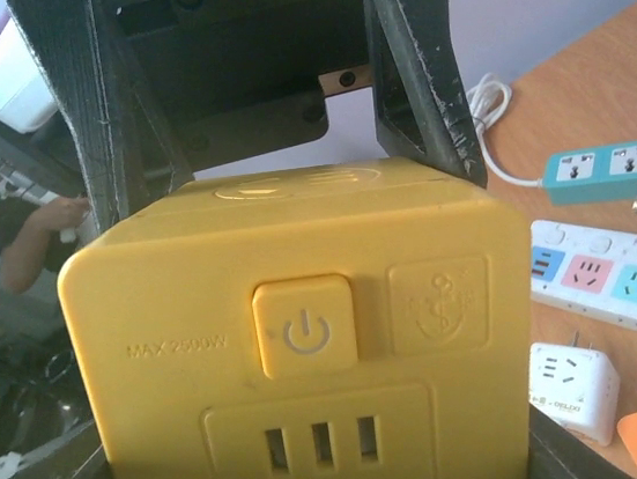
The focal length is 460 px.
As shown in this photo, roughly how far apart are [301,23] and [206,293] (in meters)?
0.103

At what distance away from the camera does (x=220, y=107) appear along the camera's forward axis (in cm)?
14.4

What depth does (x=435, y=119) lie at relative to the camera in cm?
9.0

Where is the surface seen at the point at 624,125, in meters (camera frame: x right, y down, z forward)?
(0.339, -0.126, 0.494)

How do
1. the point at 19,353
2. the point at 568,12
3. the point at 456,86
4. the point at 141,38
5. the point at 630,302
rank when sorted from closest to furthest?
the point at 456,86 < the point at 141,38 < the point at 630,302 < the point at 568,12 < the point at 19,353

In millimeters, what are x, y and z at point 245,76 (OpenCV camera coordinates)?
(-22, -50, 139)

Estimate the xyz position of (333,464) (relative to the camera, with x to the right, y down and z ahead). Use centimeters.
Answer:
(0.2, 3.1, 6.3)

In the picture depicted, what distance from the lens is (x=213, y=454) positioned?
0.062 meters

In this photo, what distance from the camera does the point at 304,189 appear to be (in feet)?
0.251

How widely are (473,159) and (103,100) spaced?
7.7cm

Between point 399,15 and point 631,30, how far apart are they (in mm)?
641

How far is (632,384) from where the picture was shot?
0.353 metres

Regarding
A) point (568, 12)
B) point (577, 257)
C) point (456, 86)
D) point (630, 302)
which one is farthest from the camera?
point (568, 12)

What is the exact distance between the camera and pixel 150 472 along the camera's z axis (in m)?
0.063

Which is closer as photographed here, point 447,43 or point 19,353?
point 447,43

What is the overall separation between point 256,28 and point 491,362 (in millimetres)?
110

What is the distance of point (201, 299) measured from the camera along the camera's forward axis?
0.056 m

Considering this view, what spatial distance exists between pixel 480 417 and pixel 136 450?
4.7cm

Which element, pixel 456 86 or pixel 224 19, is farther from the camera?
pixel 224 19

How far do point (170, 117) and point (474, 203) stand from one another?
0.113 meters

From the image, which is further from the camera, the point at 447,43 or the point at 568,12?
the point at 568,12

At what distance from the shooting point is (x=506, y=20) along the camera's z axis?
0.646m

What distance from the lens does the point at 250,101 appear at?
146 millimetres
